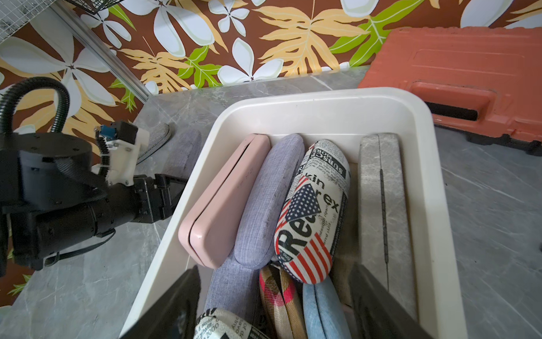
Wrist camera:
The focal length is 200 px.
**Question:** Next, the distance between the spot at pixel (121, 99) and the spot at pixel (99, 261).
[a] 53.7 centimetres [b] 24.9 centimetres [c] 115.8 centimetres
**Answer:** a

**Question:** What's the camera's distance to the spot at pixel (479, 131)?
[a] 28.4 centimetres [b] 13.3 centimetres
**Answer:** a

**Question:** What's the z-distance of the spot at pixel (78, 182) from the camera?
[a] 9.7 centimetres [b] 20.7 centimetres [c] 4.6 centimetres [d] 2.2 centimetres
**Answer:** b

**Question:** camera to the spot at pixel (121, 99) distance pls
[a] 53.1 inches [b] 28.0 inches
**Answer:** b

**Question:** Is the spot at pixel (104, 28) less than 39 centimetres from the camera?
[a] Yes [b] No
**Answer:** b

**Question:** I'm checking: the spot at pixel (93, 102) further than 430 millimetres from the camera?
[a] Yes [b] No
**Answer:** a

